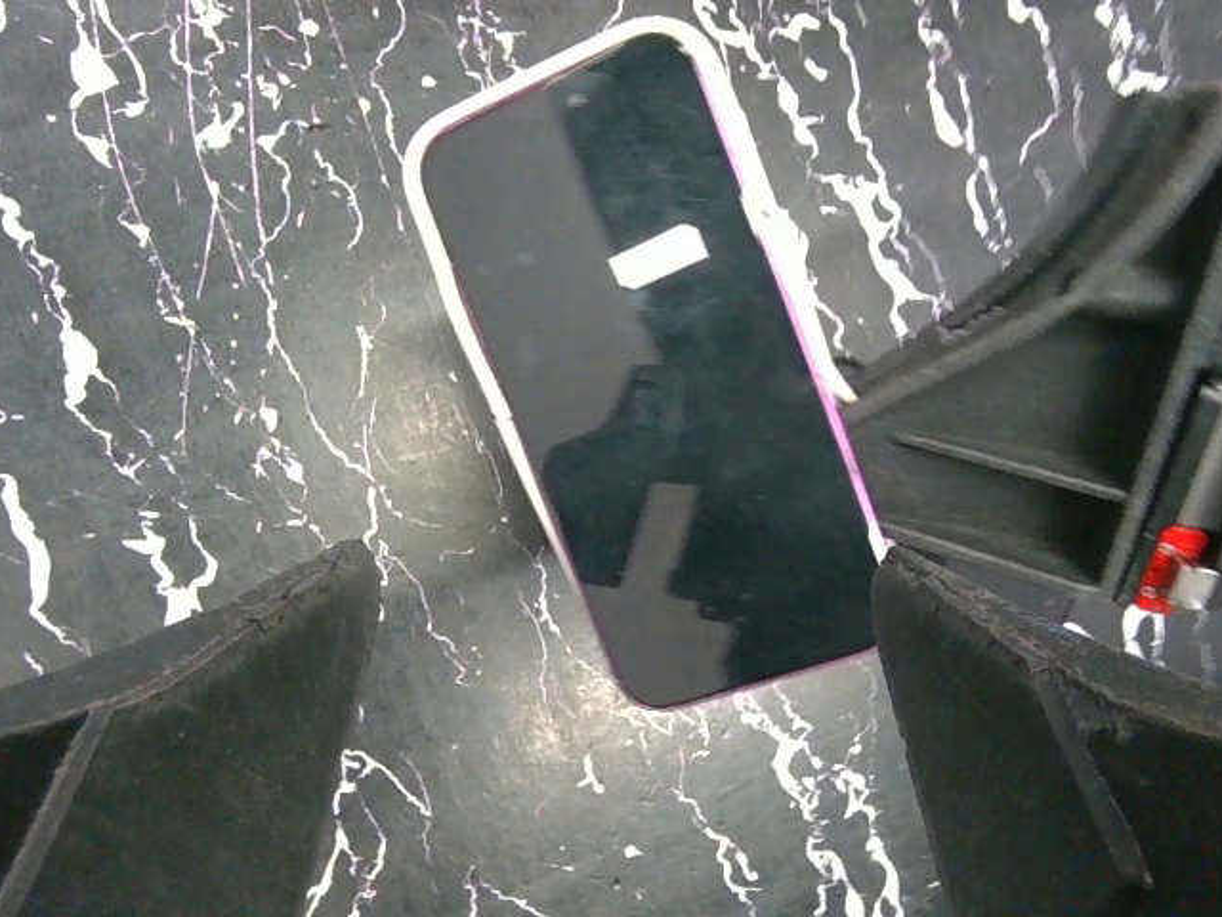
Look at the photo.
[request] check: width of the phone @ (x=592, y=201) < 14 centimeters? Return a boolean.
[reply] true
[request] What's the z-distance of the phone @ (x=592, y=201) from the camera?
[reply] 0.183 meters, roughly.
